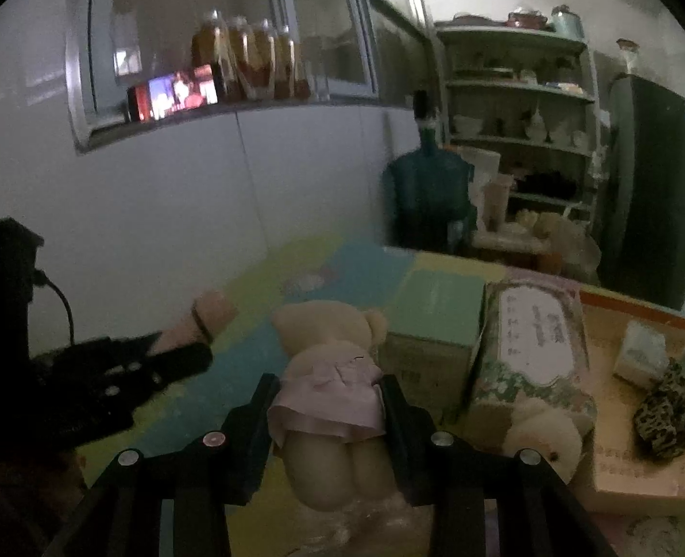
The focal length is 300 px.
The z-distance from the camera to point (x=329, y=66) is 76.5cm.
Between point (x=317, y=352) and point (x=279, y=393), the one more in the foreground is point (x=279, y=393).
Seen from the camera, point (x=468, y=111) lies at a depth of 164.6cm.
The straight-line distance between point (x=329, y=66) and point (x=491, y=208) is 90.6cm.
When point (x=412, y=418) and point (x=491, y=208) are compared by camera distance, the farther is point (x=491, y=208).
